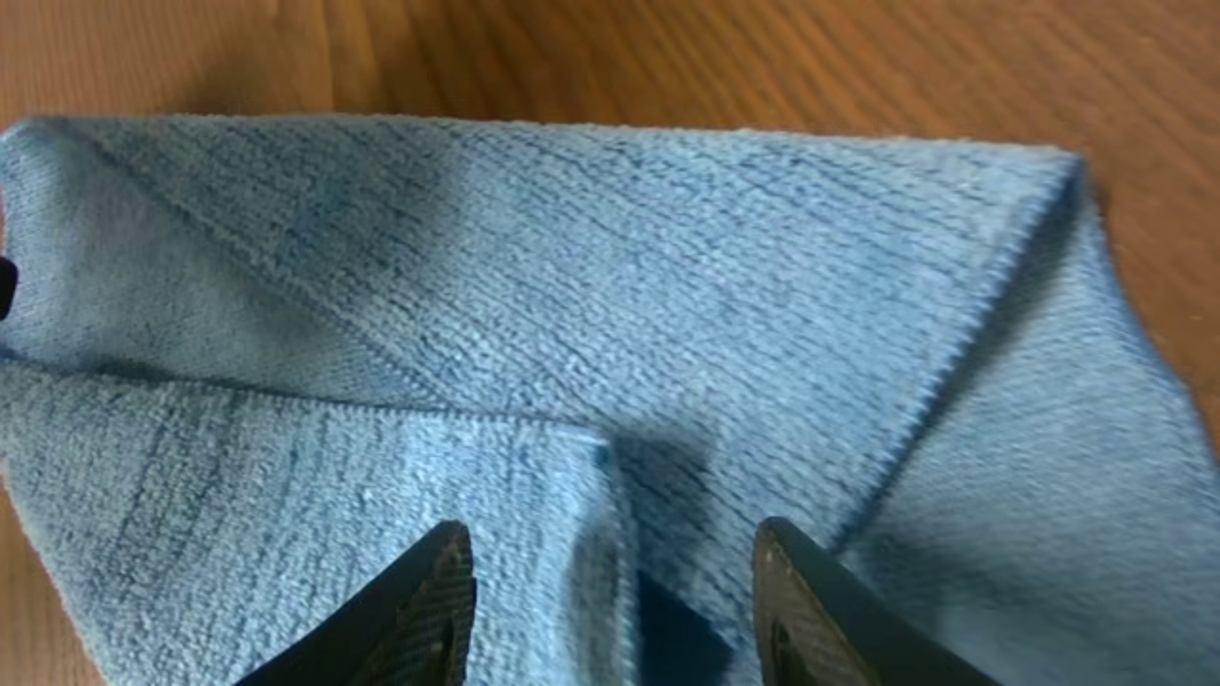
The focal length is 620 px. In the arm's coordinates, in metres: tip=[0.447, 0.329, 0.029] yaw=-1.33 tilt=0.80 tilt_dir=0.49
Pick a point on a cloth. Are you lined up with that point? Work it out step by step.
Cloth: at (607, 342)
Going straight down, the gripper lands at: (627, 566)
Offset right in the image ≈ -0.005 m
Offset up in the image ≈ 0.044 m
Image right, in the arm's axes = (cos(yaw), sin(yaw)) = (cos(-1.33), sin(-1.33)) = (0.238, -0.971)
Image up, in the arm's axes = (-sin(yaw), cos(yaw)) = (0.971, 0.238)
Move = offset right × image right + offset up × image up = -0.005 × (0.238, -0.971) + 0.044 × (0.971, 0.238) = (0.042, 0.015) m
Goal = tip + move = (0.447, 0.329) + (0.042, 0.015) = (0.489, 0.344) m
Distance to move = √(0.042² + 0.015²) = 0.045 m
Lined up (within 0.02 m)? 0.045 ≥ 0.02, so no
